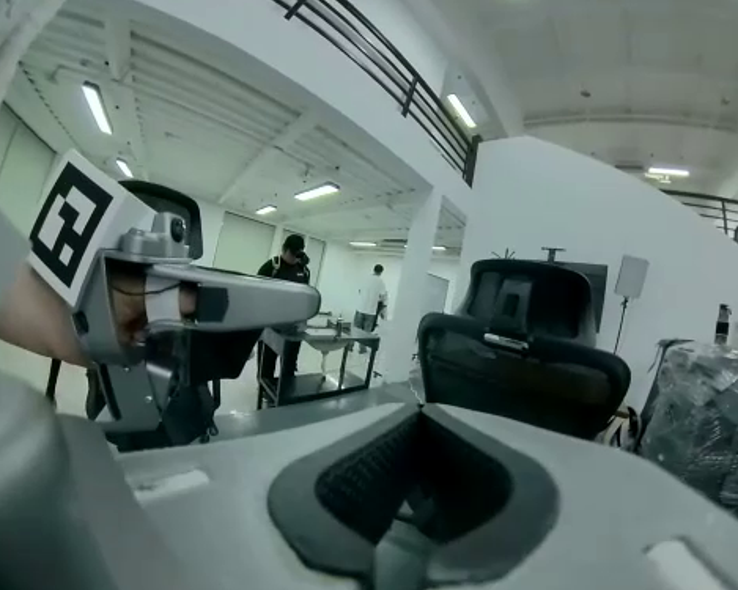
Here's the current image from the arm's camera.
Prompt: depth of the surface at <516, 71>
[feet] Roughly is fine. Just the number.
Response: 11

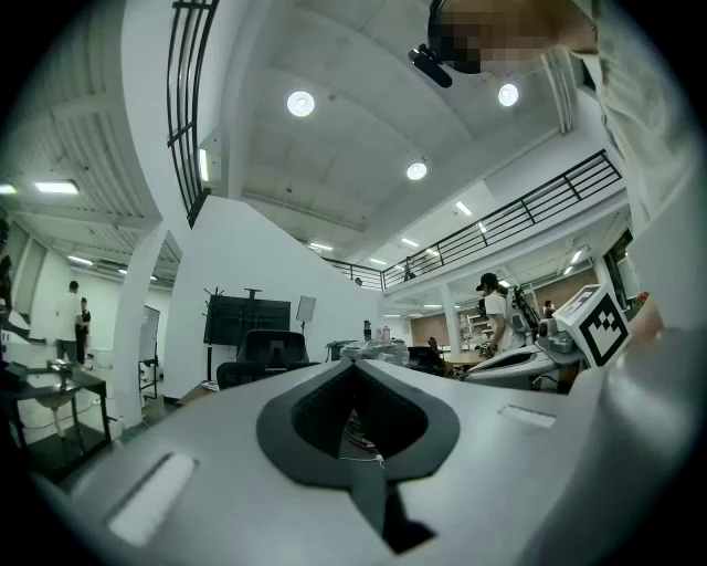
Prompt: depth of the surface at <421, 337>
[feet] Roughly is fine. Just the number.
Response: 26

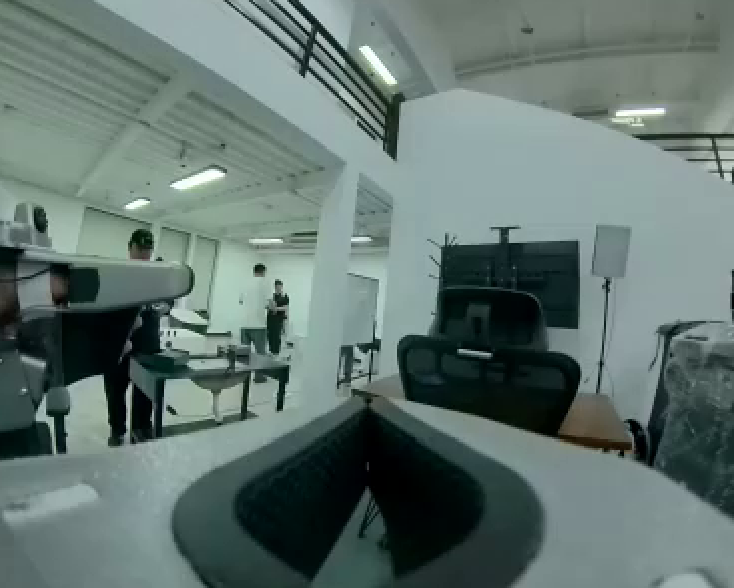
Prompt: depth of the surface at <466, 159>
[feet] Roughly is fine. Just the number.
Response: 9

